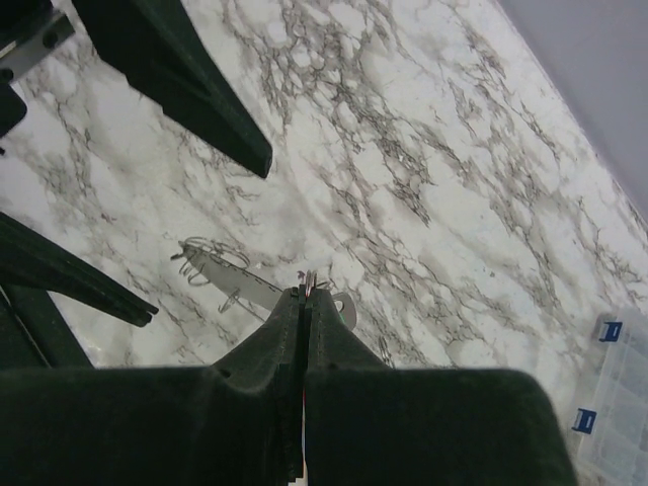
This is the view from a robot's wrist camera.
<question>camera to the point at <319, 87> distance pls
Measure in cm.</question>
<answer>48.3 cm</answer>
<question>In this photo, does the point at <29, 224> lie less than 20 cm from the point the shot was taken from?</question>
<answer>nope</answer>
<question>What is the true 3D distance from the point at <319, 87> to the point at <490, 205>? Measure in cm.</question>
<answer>26.6 cm</answer>
